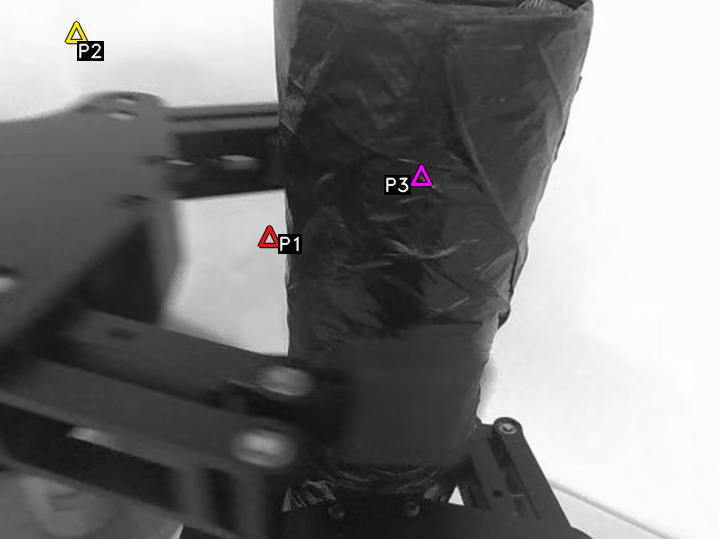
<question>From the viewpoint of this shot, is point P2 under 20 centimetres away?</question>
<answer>No</answer>
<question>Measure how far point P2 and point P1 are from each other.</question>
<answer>Roughly 14 centimetres</answer>
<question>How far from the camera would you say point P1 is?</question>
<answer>Roughly 28 centimetres</answer>
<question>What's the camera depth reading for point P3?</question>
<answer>Roughly 7 centimetres</answer>
